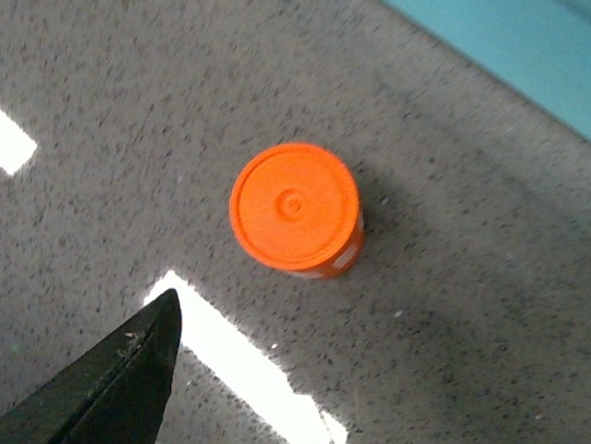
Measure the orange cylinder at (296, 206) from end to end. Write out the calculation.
Real size ~ 4.7 cm
Endpoints: (296, 143), (296, 275)
Size in pixels = 275 - 143 = 132 px
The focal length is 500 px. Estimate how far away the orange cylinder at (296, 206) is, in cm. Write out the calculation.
Distance from the camera = focal length * real size / size in pixels = 500 * 4.7 / 132 = 17.8 cm
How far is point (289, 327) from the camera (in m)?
0.24
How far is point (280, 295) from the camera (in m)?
0.25
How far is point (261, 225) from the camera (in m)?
0.17
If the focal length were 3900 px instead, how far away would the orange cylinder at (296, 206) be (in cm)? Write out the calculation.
Distance from the camera = focal length * real size / size in pixels = 3900 * 4.7 / 132 = 138.9 cm
